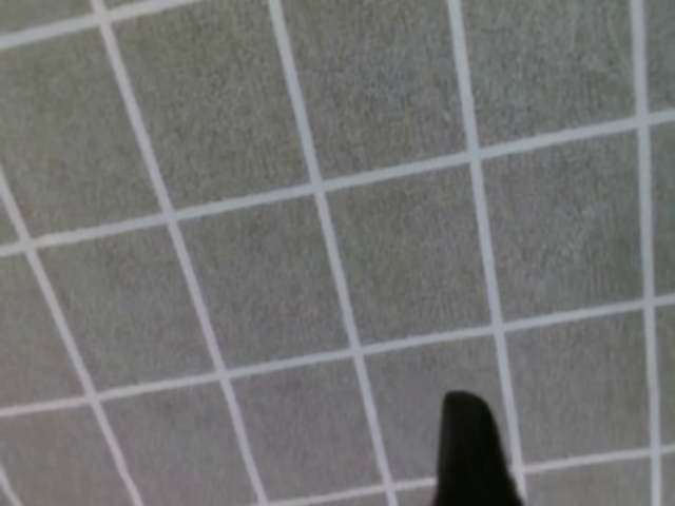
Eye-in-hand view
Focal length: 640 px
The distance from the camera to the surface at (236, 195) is 0.163m.
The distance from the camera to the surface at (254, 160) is 0.159m.
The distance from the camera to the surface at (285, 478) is 0.201m.
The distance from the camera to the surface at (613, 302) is 0.171m.
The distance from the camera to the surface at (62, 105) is 0.156m.
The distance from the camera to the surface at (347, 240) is 0.166m.
